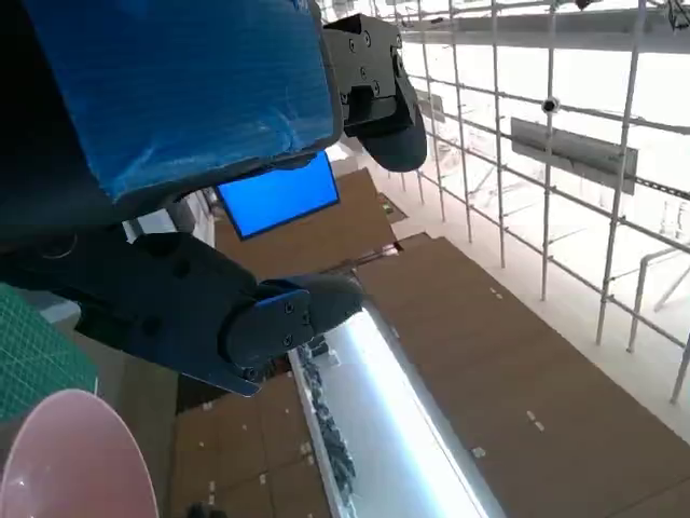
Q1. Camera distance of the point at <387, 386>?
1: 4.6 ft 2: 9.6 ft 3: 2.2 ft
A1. 2

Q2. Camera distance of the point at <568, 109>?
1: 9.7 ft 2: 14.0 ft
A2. 1

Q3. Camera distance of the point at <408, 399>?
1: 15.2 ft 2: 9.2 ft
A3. 2

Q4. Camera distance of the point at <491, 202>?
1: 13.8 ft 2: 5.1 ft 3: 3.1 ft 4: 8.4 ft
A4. 1

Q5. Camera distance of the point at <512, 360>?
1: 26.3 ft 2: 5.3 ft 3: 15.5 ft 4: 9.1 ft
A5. 4

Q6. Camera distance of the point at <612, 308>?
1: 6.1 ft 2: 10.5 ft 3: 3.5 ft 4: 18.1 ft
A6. 2

